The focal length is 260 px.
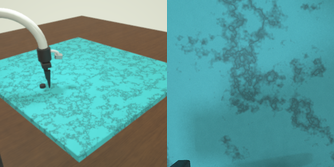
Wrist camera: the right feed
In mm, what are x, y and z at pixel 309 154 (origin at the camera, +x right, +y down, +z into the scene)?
(37, 44, 160)

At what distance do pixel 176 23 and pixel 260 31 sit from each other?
0.049 meters

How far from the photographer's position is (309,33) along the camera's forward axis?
0.148 m

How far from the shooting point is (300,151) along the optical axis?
16.0 cm

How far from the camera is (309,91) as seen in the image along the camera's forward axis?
15.4cm

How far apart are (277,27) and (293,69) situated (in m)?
0.026

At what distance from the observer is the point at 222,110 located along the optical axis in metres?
0.161

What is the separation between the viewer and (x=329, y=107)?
154 mm

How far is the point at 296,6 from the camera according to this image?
0.481 feet

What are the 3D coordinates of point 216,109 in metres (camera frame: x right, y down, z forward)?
(-0.021, 0.016, 0.162)

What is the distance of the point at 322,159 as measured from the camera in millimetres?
160

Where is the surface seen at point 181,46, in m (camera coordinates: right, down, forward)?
(-0.040, -0.021, 0.158)

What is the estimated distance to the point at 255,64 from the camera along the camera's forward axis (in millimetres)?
155
